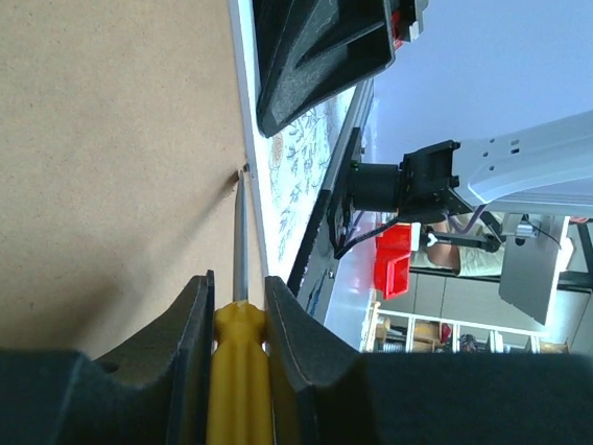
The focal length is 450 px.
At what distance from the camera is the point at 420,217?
558 millimetres

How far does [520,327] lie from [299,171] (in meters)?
4.80

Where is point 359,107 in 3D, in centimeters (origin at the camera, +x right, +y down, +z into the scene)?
(9.4, -17.6, 70.0)

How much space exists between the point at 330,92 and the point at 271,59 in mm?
38

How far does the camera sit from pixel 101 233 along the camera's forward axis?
125mm

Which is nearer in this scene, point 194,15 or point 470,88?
point 194,15

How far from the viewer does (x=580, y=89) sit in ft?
2.54

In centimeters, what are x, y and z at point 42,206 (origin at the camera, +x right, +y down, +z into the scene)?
(-6.1, -0.4, 10.2)

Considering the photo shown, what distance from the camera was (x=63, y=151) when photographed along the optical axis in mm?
107

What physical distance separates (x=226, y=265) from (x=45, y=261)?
4.82 inches

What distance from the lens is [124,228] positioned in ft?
0.45

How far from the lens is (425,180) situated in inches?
21.34

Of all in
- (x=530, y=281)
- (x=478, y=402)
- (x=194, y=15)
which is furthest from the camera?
(x=530, y=281)

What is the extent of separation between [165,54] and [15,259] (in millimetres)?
87

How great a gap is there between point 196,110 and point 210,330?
95mm

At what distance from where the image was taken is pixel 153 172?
0.489 ft

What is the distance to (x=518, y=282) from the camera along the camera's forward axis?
1.26 meters

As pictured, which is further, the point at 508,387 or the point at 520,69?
the point at 520,69

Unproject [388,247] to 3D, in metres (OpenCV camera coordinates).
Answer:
(0.220, 0.060, 1.122)

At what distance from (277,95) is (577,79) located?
2.391ft

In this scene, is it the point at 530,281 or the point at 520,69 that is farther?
the point at 530,281

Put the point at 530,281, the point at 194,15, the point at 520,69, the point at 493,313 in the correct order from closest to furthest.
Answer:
the point at 194,15 < the point at 520,69 < the point at 530,281 < the point at 493,313

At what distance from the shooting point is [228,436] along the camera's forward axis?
91 mm
